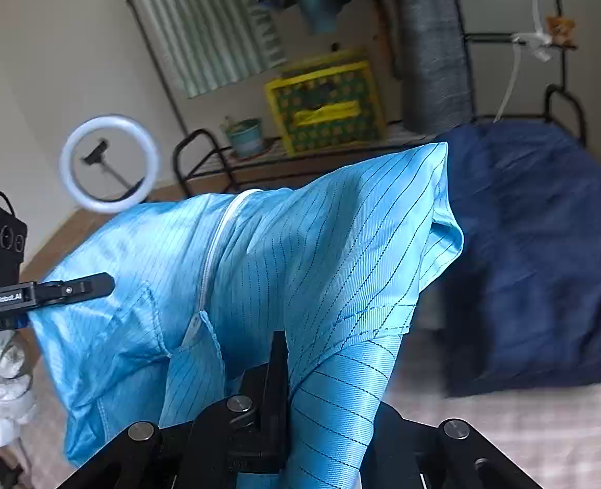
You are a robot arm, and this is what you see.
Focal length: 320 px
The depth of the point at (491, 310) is 20.5 cm.
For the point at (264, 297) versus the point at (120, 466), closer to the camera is the point at (120, 466).
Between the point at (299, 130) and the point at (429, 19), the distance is 55.2 cm.
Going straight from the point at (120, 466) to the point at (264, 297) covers 10.9 cm.
